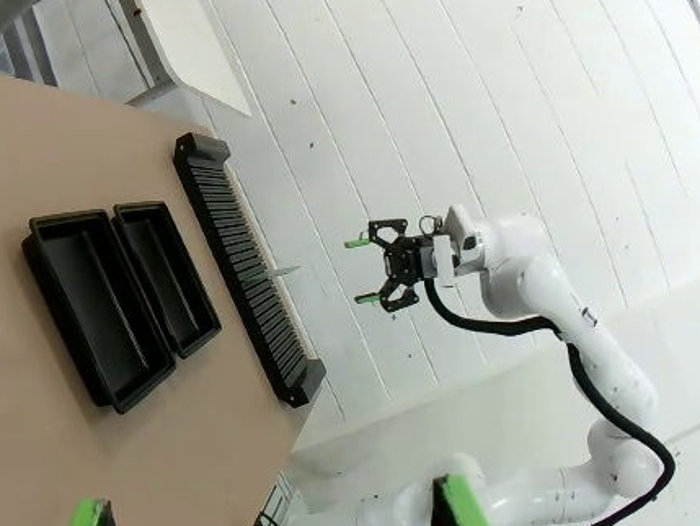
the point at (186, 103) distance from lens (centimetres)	208.9
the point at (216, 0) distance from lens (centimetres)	206.6
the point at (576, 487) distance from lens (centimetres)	98.2
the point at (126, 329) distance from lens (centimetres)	58.1
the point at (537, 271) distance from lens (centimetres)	90.7
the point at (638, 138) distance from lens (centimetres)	188.2
